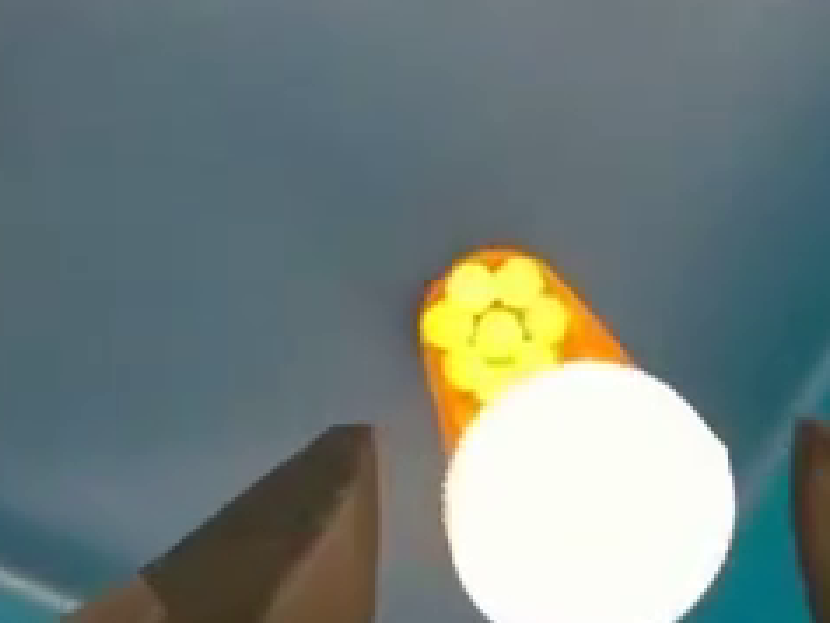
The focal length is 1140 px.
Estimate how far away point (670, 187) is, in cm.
16.6
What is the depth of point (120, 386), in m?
0.16
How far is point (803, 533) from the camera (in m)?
0.10
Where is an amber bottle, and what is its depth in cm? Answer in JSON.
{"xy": [562, 467], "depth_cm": 10.6}
